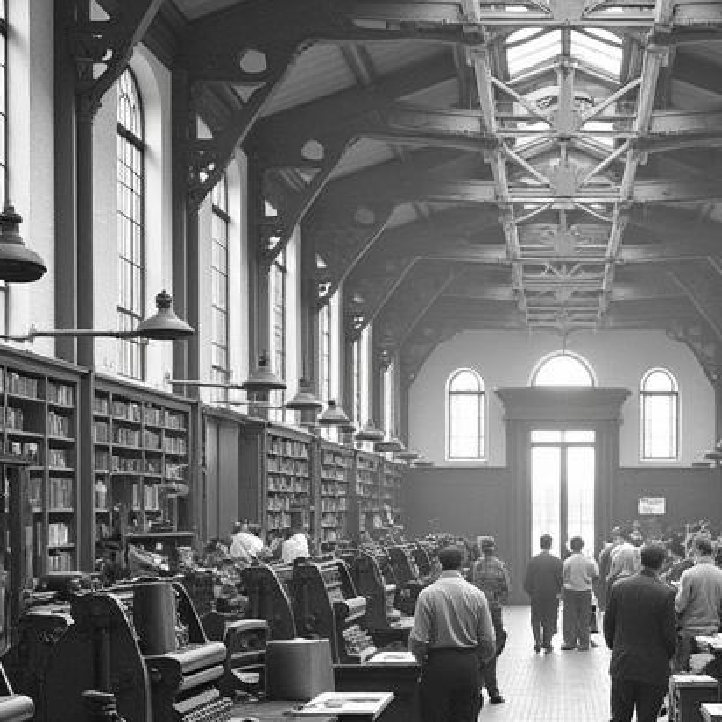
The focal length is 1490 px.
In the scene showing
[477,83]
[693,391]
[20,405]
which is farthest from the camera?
[693,391]

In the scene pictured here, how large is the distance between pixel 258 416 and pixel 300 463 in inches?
123

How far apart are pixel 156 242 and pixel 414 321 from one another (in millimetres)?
12945

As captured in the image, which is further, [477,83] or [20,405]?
[477,83]

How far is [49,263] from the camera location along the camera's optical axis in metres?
10.5

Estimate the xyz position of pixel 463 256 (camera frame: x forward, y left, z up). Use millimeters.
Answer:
(23710, -1633, 1631)

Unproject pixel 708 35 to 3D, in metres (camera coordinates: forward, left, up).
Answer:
(12.81, -2.99, 2.80)

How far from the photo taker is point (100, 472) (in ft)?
36.4

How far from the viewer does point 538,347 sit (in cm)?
2822

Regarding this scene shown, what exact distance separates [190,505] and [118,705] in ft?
27.8

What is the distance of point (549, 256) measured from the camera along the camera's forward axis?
2345 cm

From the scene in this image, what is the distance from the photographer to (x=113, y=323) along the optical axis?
11.9m

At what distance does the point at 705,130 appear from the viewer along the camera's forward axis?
53.1ft

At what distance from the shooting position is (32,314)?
1014 centimetres

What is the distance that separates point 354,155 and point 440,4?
634 centimetres

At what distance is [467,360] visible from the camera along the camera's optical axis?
28482mm

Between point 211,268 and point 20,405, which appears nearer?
point 20,405

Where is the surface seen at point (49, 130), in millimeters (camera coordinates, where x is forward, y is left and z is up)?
(10561, 2050, 1526)

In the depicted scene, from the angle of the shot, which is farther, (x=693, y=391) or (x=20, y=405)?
(x=693, y=391)

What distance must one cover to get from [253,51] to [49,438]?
5.41 meters

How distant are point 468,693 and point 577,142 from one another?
12315 mm

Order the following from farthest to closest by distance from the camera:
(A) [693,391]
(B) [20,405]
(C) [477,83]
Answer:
1. (A) [693,391]
2. (C) [477,83]
3. (B) [20,405]

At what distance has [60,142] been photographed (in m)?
10.6
